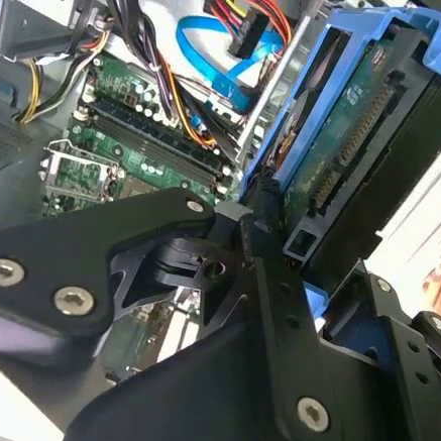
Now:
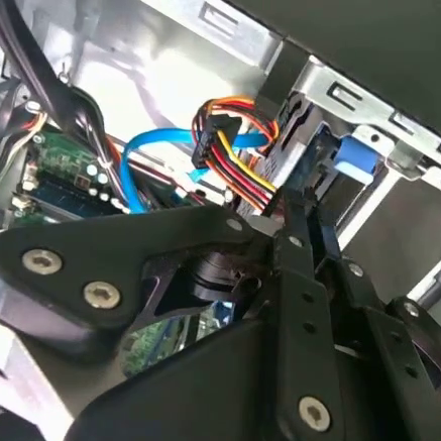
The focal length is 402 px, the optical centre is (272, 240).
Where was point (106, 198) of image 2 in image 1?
[149, 113]
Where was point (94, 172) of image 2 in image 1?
[141, 90]
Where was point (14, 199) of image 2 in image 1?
[75, 112]
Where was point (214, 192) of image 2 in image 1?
[238, 115]
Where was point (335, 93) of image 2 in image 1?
out of view
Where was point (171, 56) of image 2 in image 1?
out of view
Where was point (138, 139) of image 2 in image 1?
[189, 23]
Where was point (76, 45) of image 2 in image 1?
out of view
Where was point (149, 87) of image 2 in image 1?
hidden
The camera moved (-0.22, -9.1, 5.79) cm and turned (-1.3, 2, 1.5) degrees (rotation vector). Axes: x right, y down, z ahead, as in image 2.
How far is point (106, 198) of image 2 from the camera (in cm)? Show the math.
In image 1: (149, 113)
Lens distortion: small
Corrected for the turn = (149, 113) rotated by (1.3, -2, -1.5) degrees = (129, 105)
Disparity in y = 105 - 198 = -93 px
Pixels from centre = 105 - 240 = -135 px
Depth = (focal length * move down - pixels from centre * move ahead) / disparity = (402 * (-9.1) - (-135) * 5.79) / (-93) = (-3658.2 - (-781.65)) / (-93) = -2876.55 / (-93) = 30.9 cm
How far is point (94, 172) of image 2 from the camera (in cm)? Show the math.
In image 1: (141, 90)
Lens distortion: small
Corrected for the turn = (141, 90) rotated by (1.3, -2, -1.5) degrees = (120, 81)
Disparity in y = 81 - 172 = -91 px
Pixels from centre = 81 - 240 = -159 px
Depth = (focal length * move down - pixels from centre * move ahead) / disparity = (402 * (-9.1) - (-159) * 5.79) / (-91) = (-3658.2 - (-920.61)) / (-91) = -2737.59 / (-91) = 30.1 cm
